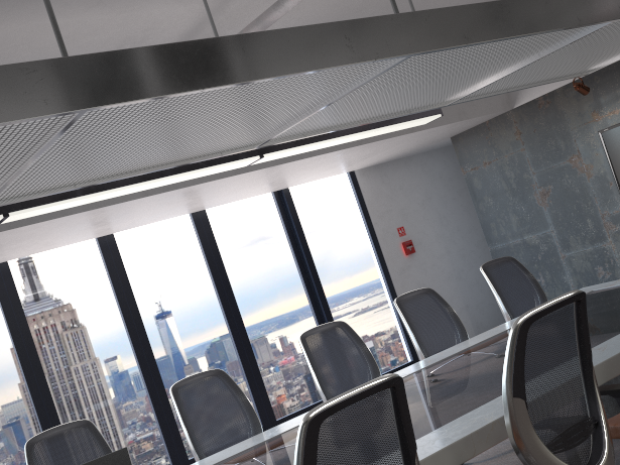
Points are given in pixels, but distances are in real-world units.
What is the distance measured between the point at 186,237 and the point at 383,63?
5787 mm

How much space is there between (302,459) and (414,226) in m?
9.07

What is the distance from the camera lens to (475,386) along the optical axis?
4.34 meters

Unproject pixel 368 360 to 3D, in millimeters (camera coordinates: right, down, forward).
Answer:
(394, 868, 6059)

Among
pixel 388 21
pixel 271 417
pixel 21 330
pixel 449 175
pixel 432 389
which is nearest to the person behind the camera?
pixel 388 21

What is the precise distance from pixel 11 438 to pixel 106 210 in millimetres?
2489

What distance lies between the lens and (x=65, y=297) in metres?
8.63

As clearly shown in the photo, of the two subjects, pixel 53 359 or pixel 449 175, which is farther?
pixel 449 175

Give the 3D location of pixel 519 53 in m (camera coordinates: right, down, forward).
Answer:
(1.18, -1.00, 5.17)

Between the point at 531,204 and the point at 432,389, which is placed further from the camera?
the point at 531,204

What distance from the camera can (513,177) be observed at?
1034 cm

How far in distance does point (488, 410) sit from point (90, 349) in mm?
5755

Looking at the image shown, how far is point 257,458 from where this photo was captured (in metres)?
4.32

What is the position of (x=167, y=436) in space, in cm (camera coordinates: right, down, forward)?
(-143, 206, 890)

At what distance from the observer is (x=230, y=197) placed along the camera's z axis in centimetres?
921

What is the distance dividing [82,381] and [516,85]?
4.89 meters

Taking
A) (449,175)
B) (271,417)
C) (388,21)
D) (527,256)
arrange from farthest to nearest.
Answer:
(449,175), (527,256), (271,417), (388,21)

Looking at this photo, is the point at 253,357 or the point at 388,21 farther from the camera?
the point at 253,357

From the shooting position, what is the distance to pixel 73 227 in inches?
294

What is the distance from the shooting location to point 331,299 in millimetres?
10437

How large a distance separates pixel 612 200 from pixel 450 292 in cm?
269

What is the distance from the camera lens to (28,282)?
8.46m

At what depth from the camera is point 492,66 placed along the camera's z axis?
5254mm
